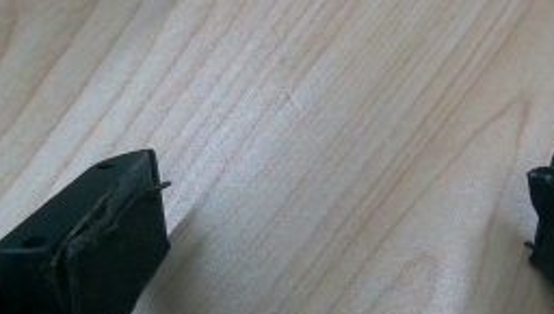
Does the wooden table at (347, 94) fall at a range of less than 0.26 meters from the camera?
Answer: Yep
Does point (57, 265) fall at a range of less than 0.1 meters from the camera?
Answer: Yep
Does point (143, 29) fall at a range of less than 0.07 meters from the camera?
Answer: Nope
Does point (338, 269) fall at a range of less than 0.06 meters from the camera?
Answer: Nope
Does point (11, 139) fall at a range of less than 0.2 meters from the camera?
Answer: Yep
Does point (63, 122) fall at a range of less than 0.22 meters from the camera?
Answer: Yep
